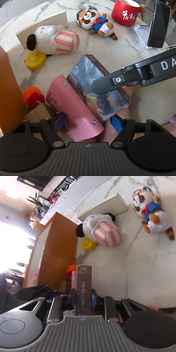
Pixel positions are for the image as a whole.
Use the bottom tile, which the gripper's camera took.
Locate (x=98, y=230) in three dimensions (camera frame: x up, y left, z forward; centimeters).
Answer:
(7.1, -2.3, 20.8)

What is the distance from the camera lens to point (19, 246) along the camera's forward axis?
2.338 m

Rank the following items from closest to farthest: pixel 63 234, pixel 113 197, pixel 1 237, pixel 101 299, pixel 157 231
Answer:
pixel 101 299 < pixel 157 231 < pixel 113 197 < pixel 63 234 < pixel 1 237

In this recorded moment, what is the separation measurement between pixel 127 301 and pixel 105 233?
0.148m

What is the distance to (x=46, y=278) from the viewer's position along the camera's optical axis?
0.243 meters

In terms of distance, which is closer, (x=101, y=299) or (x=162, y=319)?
(x=162, y=319)

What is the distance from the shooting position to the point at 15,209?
1904 millimetres

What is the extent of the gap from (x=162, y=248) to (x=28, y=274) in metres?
0.472

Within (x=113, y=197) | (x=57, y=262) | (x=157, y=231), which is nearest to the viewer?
(x=157, y=231)

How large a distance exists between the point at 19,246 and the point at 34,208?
3.659 feet

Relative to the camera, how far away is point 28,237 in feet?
7.884

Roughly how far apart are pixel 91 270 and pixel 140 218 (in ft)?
0.607

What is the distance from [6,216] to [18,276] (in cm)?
167.9

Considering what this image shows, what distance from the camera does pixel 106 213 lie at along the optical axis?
24.1 centimetres

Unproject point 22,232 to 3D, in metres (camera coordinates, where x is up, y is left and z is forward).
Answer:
(0.863, 1.764, 2.231)

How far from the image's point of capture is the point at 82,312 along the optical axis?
108 mm

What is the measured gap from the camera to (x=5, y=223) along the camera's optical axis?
6.069 feet

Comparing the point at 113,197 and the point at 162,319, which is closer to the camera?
the point at 162,319

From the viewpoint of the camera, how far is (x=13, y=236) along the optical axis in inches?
84.67

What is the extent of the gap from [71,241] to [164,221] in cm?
28.9

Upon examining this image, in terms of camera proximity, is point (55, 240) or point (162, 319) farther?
point (55, 240)

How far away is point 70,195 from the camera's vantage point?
4.975 ft

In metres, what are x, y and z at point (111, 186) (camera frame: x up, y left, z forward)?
(0.340, -0.105, 0.338)
